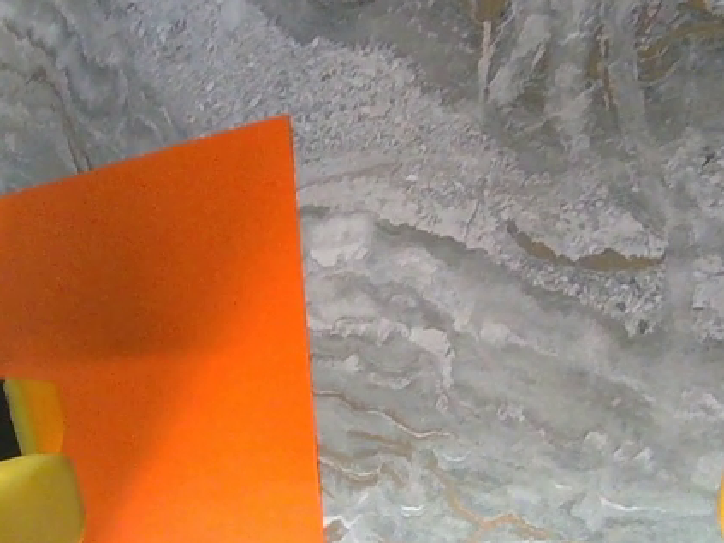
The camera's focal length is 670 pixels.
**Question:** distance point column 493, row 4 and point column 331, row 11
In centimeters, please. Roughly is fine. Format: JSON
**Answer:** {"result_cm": 6}

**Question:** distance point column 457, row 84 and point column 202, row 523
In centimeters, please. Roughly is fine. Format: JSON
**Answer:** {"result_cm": 17}

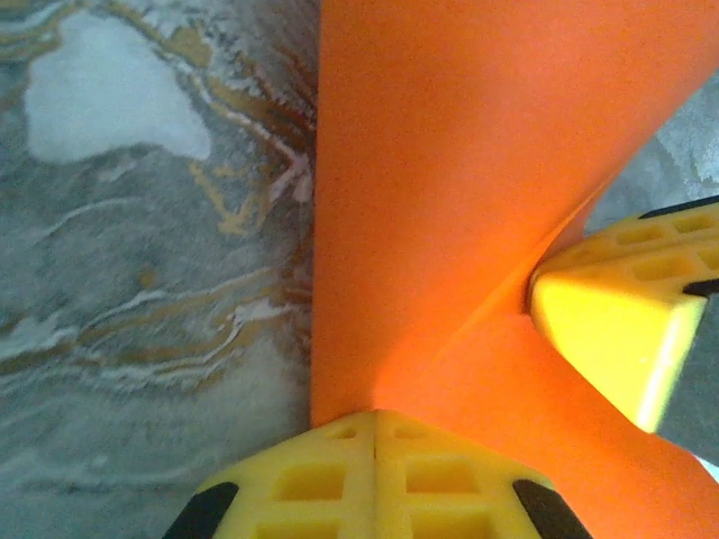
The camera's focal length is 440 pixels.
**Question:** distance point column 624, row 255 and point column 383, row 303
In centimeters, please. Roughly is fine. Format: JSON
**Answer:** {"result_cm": 6}

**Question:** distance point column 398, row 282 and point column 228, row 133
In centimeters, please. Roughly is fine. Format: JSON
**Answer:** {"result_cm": 4}

